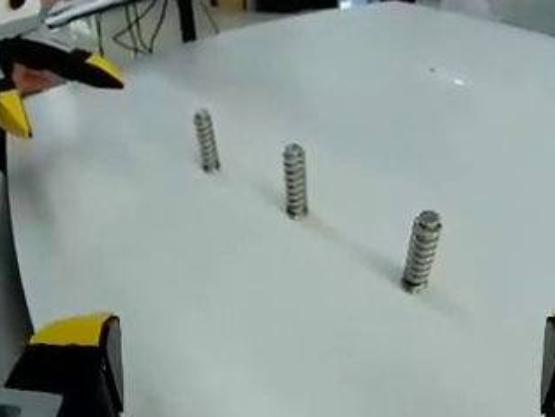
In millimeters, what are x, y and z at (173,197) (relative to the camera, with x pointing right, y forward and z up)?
(-90, 315, 8)

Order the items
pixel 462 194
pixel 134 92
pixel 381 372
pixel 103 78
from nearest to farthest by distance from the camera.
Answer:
pixel 381 372 < pixel 462 194 < pixel 103 78 < pixel 134 92

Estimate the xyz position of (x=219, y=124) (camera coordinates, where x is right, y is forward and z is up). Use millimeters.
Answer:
(-68, 421, 96)

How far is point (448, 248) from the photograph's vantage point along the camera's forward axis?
241 mm

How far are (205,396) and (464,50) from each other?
2.358 feet

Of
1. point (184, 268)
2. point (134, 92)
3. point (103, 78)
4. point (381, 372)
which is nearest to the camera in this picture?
point (381, 372)

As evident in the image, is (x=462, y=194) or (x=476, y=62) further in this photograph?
(x=476, y=62)

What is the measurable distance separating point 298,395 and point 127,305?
0.406 ft

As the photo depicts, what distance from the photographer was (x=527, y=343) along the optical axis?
0.568 feet

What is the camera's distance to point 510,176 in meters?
0.296

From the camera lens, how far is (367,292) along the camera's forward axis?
223 mm

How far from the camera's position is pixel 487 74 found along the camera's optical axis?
50.8 cm

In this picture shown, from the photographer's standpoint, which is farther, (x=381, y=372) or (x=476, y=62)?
(x=476, y=62)

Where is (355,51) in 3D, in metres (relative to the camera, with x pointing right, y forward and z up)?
(0.135, 0.614, 0.277)

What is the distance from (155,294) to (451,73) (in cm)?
52.7

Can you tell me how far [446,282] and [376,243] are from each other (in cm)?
5.7

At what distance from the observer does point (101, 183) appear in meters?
0.341

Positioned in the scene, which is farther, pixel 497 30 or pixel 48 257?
pixel 497 30

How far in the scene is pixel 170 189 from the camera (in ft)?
1.070

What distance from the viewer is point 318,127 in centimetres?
39.5

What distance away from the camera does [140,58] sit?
691mm

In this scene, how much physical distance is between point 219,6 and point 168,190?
5855mm

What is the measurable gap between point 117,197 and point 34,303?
128 millimetres
